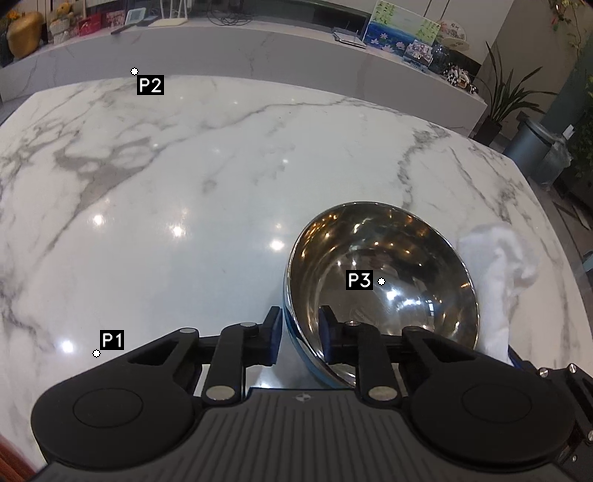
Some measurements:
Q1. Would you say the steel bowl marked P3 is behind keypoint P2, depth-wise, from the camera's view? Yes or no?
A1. No

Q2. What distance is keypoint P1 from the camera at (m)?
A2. 0.148 metres

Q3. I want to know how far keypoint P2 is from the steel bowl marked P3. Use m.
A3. 1.572 metres

